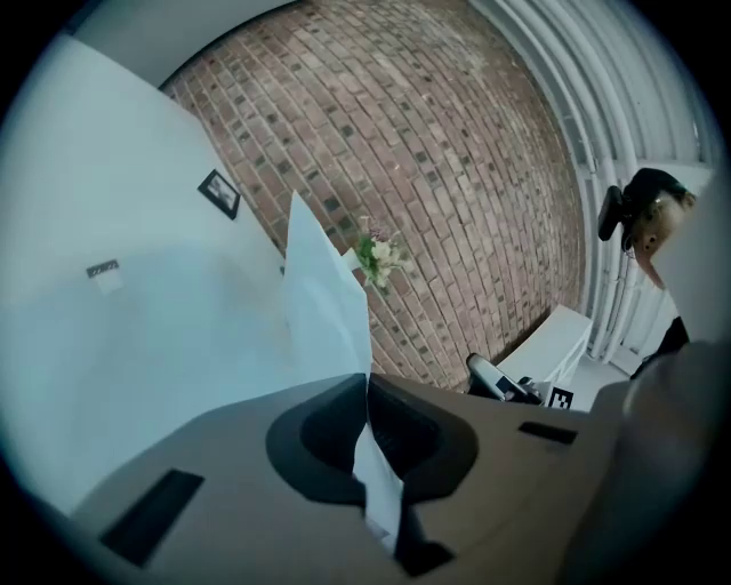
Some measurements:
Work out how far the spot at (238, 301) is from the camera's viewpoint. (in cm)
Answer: around 25.5 cm
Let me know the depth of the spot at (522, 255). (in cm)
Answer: around 72.1 cm
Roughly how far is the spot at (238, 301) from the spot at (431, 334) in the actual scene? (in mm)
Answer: around 753 mm
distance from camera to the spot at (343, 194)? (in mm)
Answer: around 529 mm
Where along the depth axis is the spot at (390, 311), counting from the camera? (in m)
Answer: around 0.690 m
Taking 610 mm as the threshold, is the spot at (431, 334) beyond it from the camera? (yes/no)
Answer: yes
